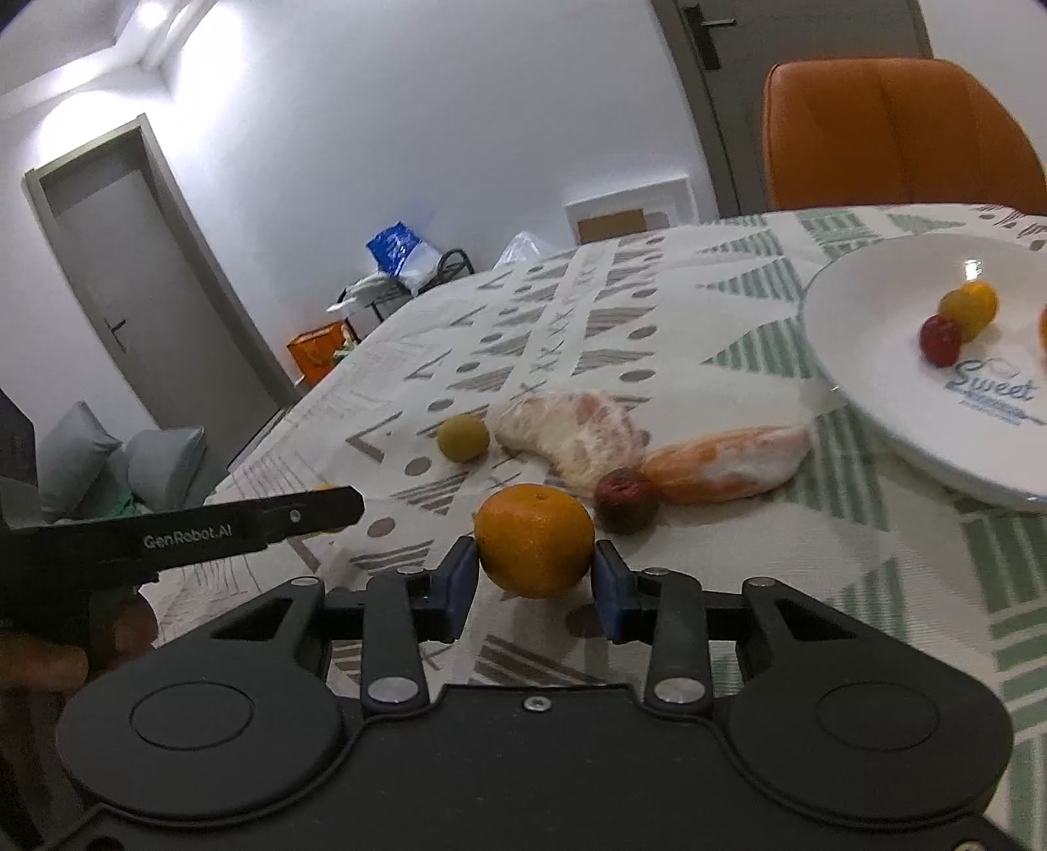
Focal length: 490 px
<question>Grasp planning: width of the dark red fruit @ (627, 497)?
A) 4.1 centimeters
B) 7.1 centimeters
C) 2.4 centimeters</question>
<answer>C) 2.4 centimeters</answer>
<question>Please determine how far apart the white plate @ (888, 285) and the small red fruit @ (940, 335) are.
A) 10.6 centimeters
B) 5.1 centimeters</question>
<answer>B) 5.1 centimeters</answer>
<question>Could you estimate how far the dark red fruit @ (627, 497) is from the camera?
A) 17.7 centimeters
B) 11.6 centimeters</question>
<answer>A) 17.7 centimeters</answer>
